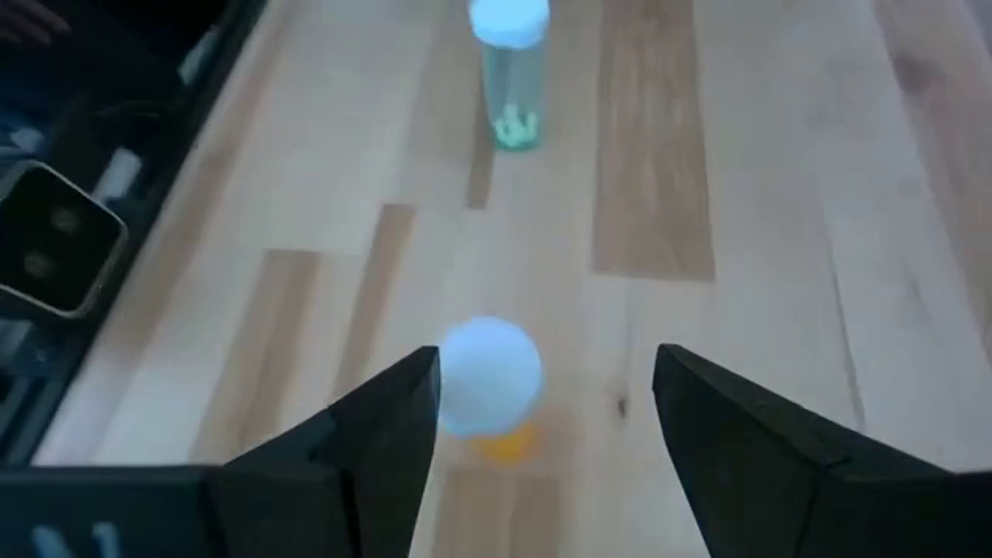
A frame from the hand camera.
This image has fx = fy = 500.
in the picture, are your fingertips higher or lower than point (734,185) lower
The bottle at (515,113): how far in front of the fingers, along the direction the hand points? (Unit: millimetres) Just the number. 122
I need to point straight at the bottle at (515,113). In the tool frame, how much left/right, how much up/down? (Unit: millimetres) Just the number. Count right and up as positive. (-6, 48)
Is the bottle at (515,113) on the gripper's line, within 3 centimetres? no
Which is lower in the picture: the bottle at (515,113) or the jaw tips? the jaw tips
